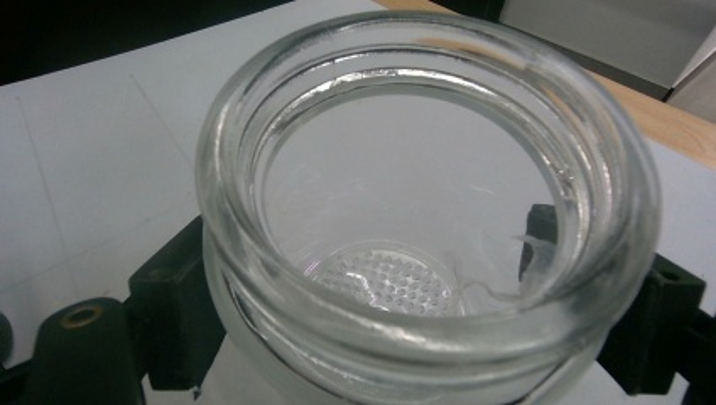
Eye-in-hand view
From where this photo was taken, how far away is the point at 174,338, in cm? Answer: 6.6
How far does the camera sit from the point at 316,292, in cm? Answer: 6.3
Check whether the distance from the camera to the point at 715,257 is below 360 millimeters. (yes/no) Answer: yes
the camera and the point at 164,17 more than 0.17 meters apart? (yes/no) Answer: yes
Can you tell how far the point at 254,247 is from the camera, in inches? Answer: 2.8
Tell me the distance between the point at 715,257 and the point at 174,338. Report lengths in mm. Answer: 292
